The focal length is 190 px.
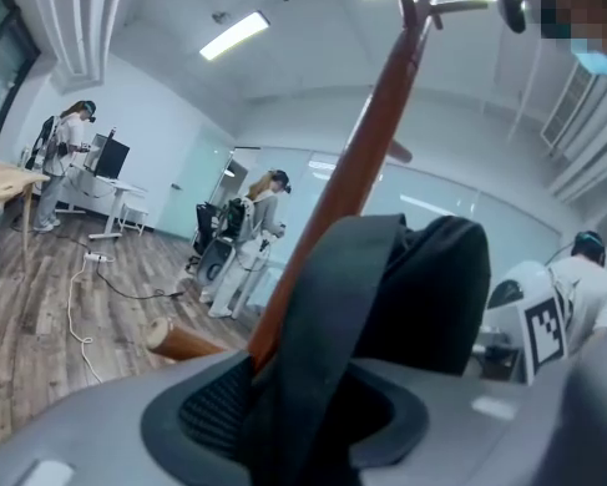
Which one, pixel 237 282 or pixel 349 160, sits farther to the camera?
pixel 237 282

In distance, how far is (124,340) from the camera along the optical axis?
32.87 inches

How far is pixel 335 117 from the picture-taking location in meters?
2.83

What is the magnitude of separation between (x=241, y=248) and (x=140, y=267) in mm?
1392

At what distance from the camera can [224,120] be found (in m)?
3.52

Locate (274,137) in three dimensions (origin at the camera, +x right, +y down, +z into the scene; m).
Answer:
(-0.508, -2.008, 3.343)

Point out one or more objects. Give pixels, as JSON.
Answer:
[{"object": "garment", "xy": [384, 310]}]

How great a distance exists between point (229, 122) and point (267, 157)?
145.3cm

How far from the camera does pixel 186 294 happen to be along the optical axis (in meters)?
1.85

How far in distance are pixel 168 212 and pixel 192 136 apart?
159.4cm

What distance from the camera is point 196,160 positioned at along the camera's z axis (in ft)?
11.01

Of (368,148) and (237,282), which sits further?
(237,282)

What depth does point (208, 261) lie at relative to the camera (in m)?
1.79

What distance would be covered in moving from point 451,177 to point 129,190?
408.6cm

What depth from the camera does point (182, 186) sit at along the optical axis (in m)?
3.31

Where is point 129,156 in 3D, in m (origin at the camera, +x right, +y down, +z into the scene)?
(-2.885, -1.565, 2.306)

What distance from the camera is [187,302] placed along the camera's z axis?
68.25 inches
